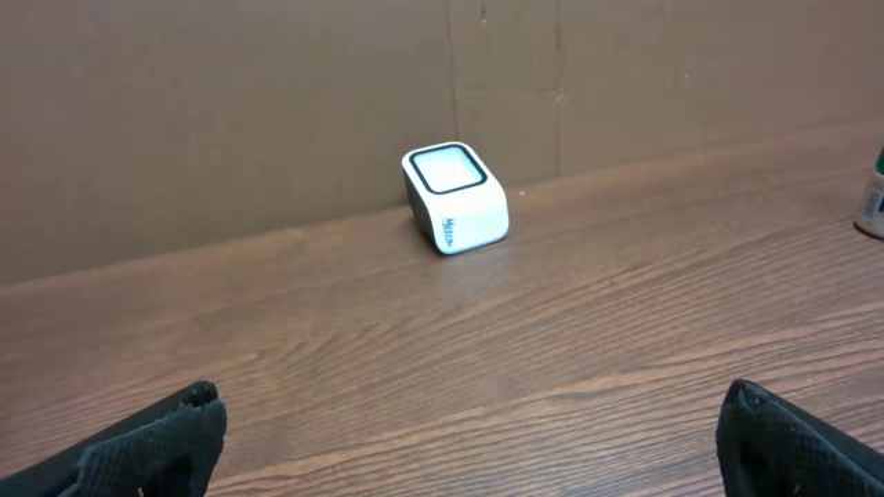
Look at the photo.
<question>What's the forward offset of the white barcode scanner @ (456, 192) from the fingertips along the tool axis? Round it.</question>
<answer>39 centimeters along the approach axis.</answer>
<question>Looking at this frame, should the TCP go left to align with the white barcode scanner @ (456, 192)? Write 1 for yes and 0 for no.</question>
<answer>0</answer>
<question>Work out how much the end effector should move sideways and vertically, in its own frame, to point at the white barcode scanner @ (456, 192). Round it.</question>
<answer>Go 1 centimeter to the right and 8 centimeters down.</answer>
